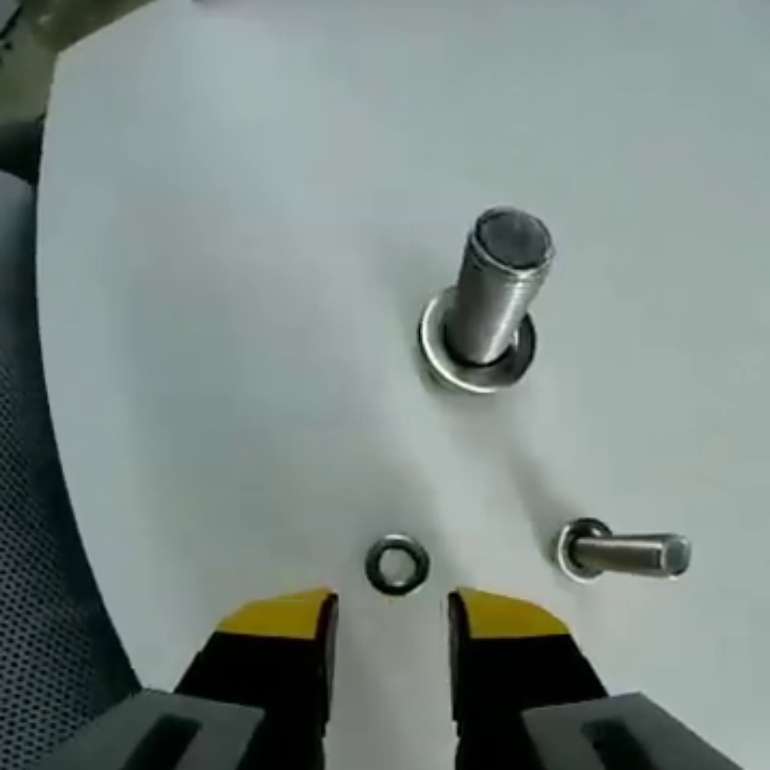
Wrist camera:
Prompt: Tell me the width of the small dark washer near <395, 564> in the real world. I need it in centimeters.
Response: roughly 2.1 centimeters

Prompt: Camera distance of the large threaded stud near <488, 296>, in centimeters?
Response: Somewhere near 10.3 centimeters.

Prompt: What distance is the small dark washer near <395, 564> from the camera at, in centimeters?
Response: 13.8 centimeters.

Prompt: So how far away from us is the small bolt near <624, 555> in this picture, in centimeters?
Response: It's about 9.4 centimeters away.

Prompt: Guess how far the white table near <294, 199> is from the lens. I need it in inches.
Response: Close to 7.1 inches.

